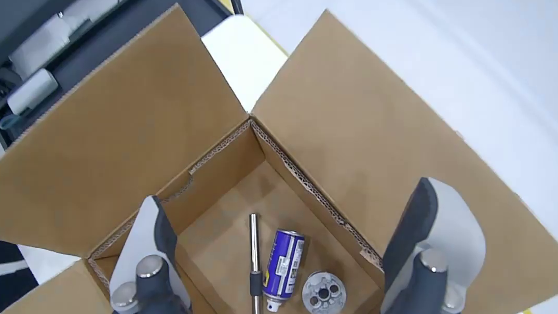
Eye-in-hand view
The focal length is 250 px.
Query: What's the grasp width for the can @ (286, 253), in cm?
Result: Close to 4.3 cm.
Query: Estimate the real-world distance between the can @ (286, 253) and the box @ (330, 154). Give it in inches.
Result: Around 6.8 in.
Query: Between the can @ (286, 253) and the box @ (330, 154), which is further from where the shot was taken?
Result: Probably the can.
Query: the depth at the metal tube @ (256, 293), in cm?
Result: I'd say 36.5 cm.
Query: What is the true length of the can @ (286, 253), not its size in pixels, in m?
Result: I'd put the can @ (286, 253) at 0.122 m.
